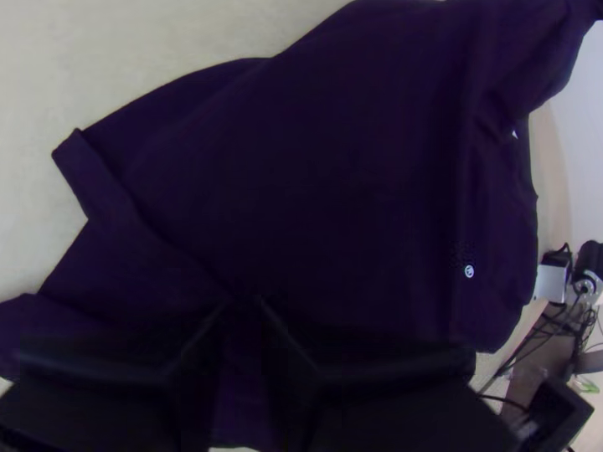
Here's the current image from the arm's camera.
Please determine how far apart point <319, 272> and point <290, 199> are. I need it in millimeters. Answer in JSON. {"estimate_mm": 41}
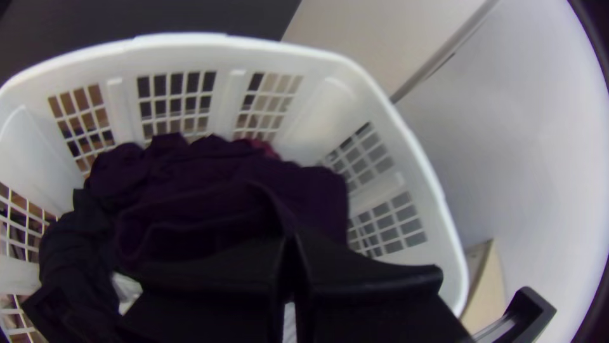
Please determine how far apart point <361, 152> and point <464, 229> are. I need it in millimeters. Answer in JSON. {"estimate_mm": 331}
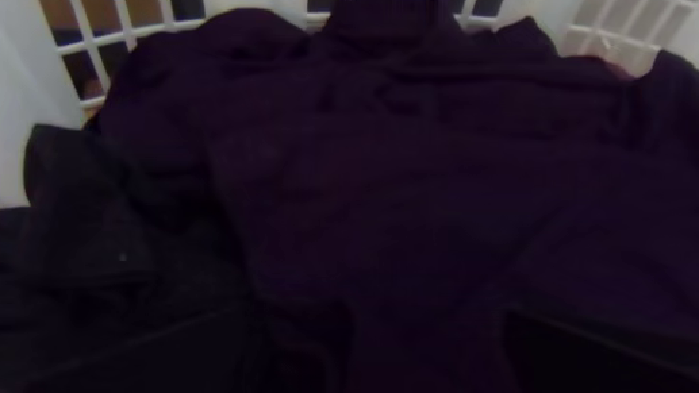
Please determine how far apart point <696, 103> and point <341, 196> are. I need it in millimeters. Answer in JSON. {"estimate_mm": 158}
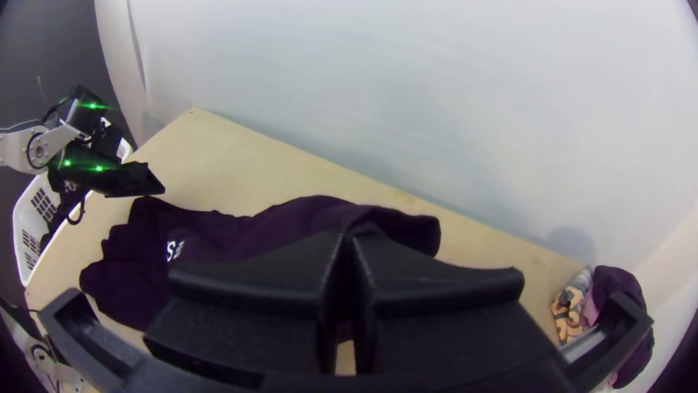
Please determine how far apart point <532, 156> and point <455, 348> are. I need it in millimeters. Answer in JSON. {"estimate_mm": 442}
